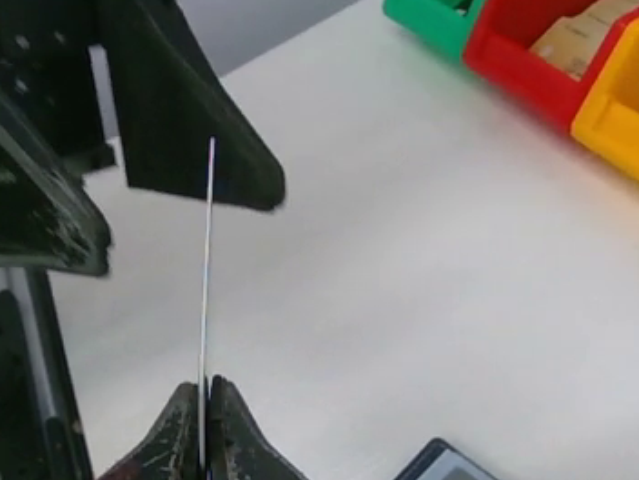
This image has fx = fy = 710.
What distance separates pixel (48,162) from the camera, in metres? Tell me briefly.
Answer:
Close to 0.166 m.
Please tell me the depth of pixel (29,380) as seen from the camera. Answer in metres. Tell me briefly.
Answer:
Approximately 0.471 m.
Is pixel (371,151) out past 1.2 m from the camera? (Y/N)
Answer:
N
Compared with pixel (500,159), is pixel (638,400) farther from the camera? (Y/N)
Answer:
N
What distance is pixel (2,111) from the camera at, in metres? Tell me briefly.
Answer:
It's roughly 0.169 m from the lens.
